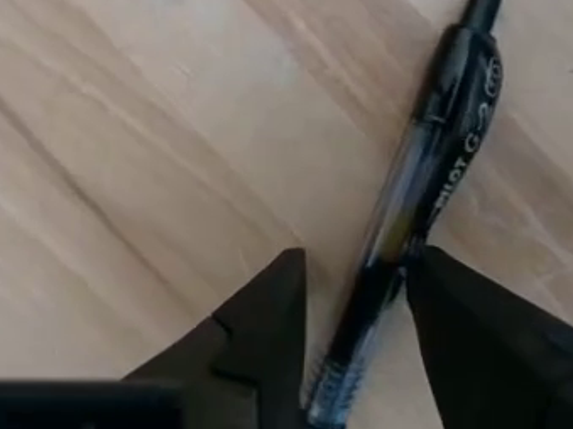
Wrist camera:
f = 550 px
Input: On the wrist camera, does the arm need to shift up or down to be pointed dead at the pen at pixel column 430, row 190?
Output: up
Input: Is the pen at pixel column 430, row 190 positioned to the left or right of the gripper in this frame?
Output: right
